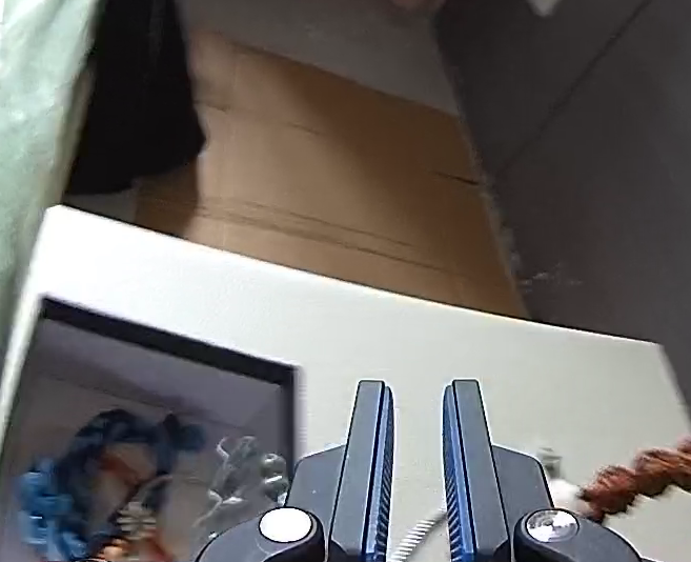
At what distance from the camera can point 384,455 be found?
10.4cm

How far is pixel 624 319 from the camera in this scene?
2.993ft

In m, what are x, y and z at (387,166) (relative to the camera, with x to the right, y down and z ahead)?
(0.079, -0.216, 1.214)

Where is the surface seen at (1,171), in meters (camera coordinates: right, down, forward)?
(-0.185, -0.055, 0.308)

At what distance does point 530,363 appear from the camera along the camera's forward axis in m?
0.390

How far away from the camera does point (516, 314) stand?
1115mm

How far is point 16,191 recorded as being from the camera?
1.017ft

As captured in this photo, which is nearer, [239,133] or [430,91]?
[239,133]

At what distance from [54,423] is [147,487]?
0.044 meters

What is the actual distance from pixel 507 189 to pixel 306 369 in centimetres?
101.6

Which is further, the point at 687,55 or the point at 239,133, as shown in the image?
the point at 239,133

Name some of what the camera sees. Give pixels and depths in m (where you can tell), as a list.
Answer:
- white twisted cord [403,557]
- white table [493,354]: 0.381 m
- black jewelry box [167,340]: 0.229 m
- blue bracelet [73,490]

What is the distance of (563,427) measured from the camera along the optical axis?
0.369 m

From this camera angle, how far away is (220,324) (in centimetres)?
30.9

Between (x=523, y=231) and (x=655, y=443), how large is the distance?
82.3 cm

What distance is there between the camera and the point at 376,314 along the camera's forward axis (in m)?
0.360

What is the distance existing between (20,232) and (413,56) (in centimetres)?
139.2

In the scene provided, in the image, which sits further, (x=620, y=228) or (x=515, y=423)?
(x=620, y=228)
